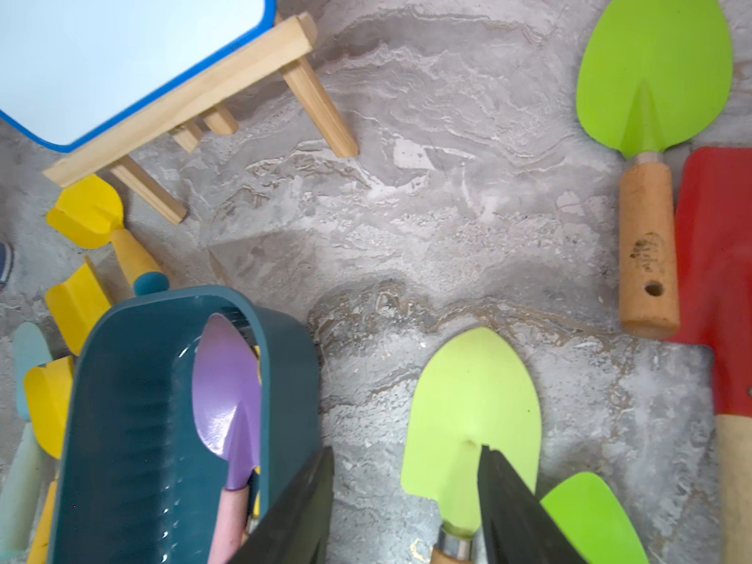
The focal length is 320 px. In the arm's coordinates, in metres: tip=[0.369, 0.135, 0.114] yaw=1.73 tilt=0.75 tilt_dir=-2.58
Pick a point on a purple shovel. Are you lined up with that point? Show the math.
Purple shovel: pixel (227, 390)
Going straight down, the gripper lands at: (469, 414)
Gap right in the image ≈ -0.164 m
Gap up in the image ≈ 0.007 m
Image right, in the arm's axes = (cos(yaw), sin(yaw)) = (cos(1.73), sin(1.73)) = (-0.159, 0.987)
Image up, in the arm's axes = (-sin(yaw), cos(yaw)) = (-0.987, -0.159)
Move = gap right × image right + gap up × image up = -0.164 × (-0.159, 0.987) + 0.007 × (-0.987, -0.159) = (0.019, -0.163) m
Target = tip + move = (0.369, 0.135) + (0.019, -0.163) = (0.388, -0.028) m
Length of the move = √(0.019² + (-0.163)²) = 0.164 m
Lined up (within 0.02 m)? 0.164 ≥ 0.02, so no
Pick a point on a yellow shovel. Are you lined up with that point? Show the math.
Yellow shovel: pixel (86, 214)
Going straight down, the gripper lands at: (469, 414)
Gap right in the image ≈ -0.396 m
Gap up in the image ≈ 0.165 m
Image right, in the arm's axes = (cos(yaw), sin(yaw)) = (cos(1.73), sin(1.73)) = (-0.159, 0.987)
Image up, in the arm's axes = (-sin(yaw), cos(yaw)) = (-0.987, -0.159)
Move = gap right × image right + gap up × image up = -0.396 × (-0.159, 0.987) + 0.165 × (-0.987, -0.159) = (-0.100, -0.417) m
Target = tip + move = (0.369, 0.135) + (-0.100, -0.417) = (0.269, -0.282) m
Length of the move = √((-0.100)² + (-0.417)²) = 0.429 m
Lined up (within 0.02 m)? 0.429 ≥ 0.02, so no
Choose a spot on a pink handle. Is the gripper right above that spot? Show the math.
Pink handle: pixel (233, 500)
Going straight down, the gripper lands at: (469, 414)
Gap right in the image ≈ -0.156 m
Gap up in the image ≈ -0.058 m
Image right, in the arm's axes = (cos(yaw), sin(yaw)) = (cos(1.73), sin(1.73)) = (-0.159, 0.987)
Image up, in the arm's axes = (-sin(yaw), cos(yaw)) = (-0.987, -0.159)
Move = gap right × image right + gap up × image up = -0.156 × (-0.159, 0.987) + (-0.058) × (-0.987, -0.159) = (0.082, -0.145) m
Target = tip + move = (0.369, 0.135) + (0.082, -0.145) = (0.451, -0.010) m
Length of the move = √(0.082² + (-0.145)²) = 0.167 m
Lined up (within 0.02 m)? 0.167 ≥ 0.02, so no
